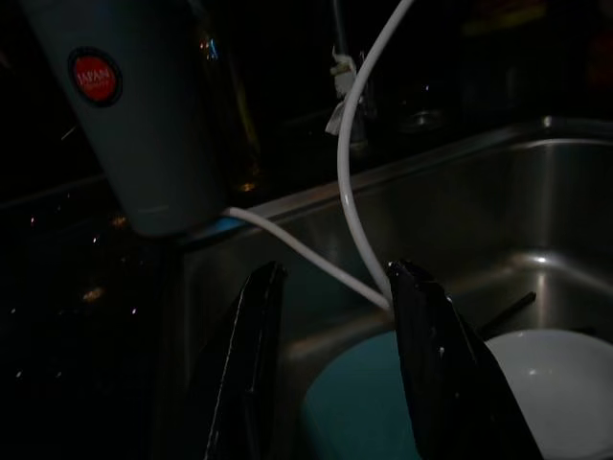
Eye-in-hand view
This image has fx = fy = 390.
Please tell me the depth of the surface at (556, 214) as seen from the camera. 49.5 cm
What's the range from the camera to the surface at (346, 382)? 43.0 cm
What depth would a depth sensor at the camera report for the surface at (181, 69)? 35.8 cm
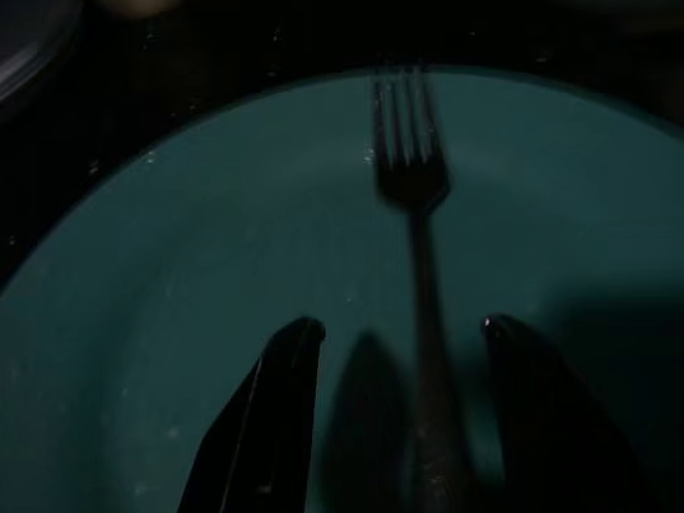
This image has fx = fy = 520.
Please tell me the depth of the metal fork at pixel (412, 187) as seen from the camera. 15.4 cm
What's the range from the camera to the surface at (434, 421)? 11.4 cm
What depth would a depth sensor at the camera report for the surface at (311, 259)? 15.1 cm
